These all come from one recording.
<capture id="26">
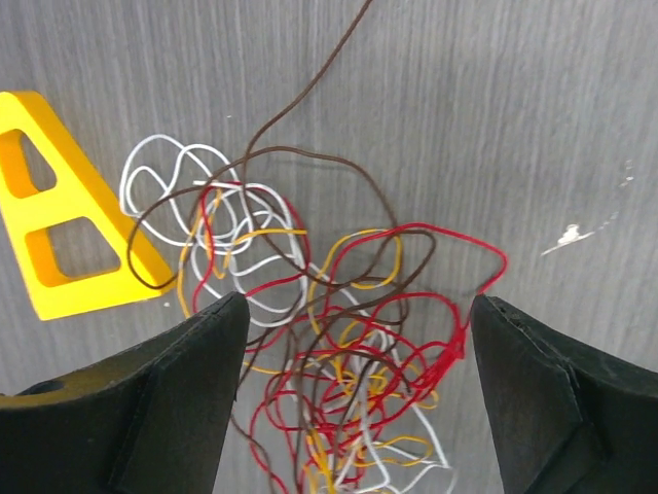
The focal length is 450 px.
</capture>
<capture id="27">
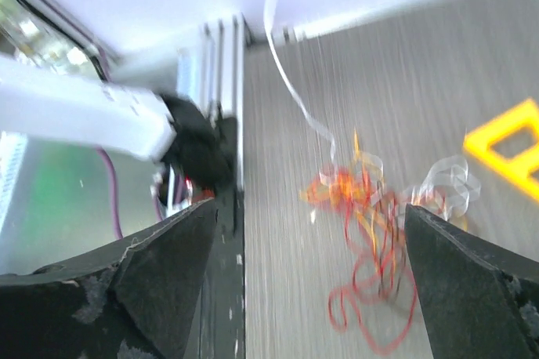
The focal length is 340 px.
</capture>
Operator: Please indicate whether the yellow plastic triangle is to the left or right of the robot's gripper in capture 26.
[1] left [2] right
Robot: 1
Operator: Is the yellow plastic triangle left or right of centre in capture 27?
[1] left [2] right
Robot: 2
